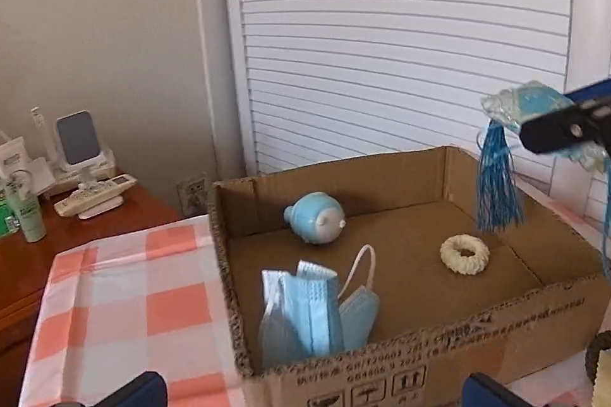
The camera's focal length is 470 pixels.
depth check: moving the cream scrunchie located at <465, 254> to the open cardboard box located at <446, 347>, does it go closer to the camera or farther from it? closer
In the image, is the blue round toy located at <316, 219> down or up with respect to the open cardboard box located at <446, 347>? up
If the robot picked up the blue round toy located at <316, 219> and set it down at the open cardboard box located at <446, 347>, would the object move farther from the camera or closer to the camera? closer
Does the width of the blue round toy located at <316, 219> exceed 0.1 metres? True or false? false
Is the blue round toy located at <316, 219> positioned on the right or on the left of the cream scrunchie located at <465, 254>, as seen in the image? left
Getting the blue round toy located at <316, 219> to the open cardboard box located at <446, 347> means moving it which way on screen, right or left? right
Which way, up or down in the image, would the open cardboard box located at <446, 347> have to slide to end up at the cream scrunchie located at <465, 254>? up
